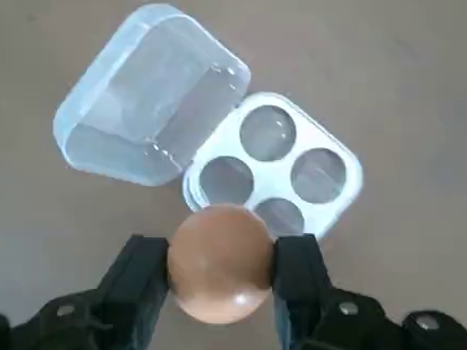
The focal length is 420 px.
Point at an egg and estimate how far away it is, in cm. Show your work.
Pixel: (221, 248)
Edges: (220, 205), (220, 323)
Size in the image = 323 - 205 = 118 px
Actual size ≈ 3.7 cm
Distance = focal length * actual size / size in the image = 420 * 3.7 / 118 = 13.2 cm
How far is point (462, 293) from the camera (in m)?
0.32
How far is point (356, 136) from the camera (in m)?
0.32
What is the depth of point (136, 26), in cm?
20.7
